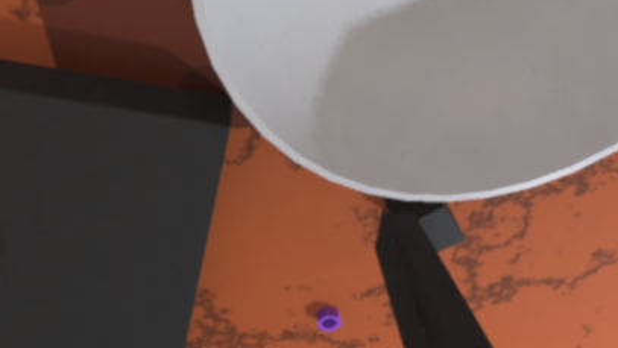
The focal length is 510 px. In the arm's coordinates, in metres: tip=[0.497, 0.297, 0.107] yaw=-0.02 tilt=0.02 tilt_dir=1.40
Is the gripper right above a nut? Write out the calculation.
Nut: pixel (328, 318)
Going straight down, the gripper lands at: (216, 21)
Error right in the picture ~ 0.062 m
Error up in the picture ~ -0.174 m
Picture right, in the arm's axes = (cos(yaw), sin(yaw)) = (cos(-0.02), sin(-0.02)) = (1.000, -0.020)
Picture up, in the arm's axes = (-sin(yaw), cos(yaw)) = (0.020, 1.000)
Move = error right * picture right + error up * picture up = 0.062 * (1.000, -0.020) + (-0.174) * (0.020, 1.000) = (0.059, -0.175) m
New position = tip + move = (0.497, 0.297) + (0.059, -0.175) = (0.556, 0.122) m
Distance to move = sqrt(0.059**2 + (-0.175)**2) = 0.185 m
Lined up (within 0.02 m)? 0.185 >= 0.02, so no
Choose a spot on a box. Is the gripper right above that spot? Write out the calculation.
Box: pixel (79, 234)
Going straight down, the gripper lands at: (216, 21)
Error right in the picture ~ -0.062 m
Error up in the picture ~ -0.092 m
Picture right, in the arm's axes = (cos(yaw), sin(yaw)) = (cos(-0.02), sin(-0.02)) = (1.000, -0.020)
Picture up, in the arm's axes = (-sin(yaw), cos(yaw)) = (0.020, 1.000)
Move = error right * picture right + error up * picture up = -0.062 * (1.000, -0.020) + (-0.092) * (0.020, 1.000) = (-0.064, -0.091) m
New position = tip + move = (0.497, 0.297) + (-0.064, -0.091) = (0.433, 0.206) m
Distance to move = sqrt((-0.064)**2 + (-0.091)**2) = 0.111 m
Lined up (within 0.02 m)? 0.111 >= 0.02, so no
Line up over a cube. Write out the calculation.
Cube: pixel (431, 221)
Going straight down, the gripper lands at: (216, 21)
Error right in the picture ~ 0.098 m
Error up in the picture ~ -0.084 m
Picture right, in the arm's axes = (cos(yaw), sin(yaw)) = (cos(-0.02), sin(-0.02)) = (1.000, -0.020)
Picture up, in the arm's axes = (-sin(yaw), cos(yaw)) = (0.020, 1.000)
Move = error right * picture right + error up * picture up = 0.098 * (1.000, -0.020) + (-0.084) * (0.020, 1.000) = (0.096, -0.086) m
New position = tip + move = (0.497, 0.297) + (0.096, -0.086) = (0.593, 0.211) m
Distance to move = sqrt(0.096**2 + (-0.086)**2) = 0.129 m
Lined up already (within 0.02 m)? 0.129 >= 0.02, so no
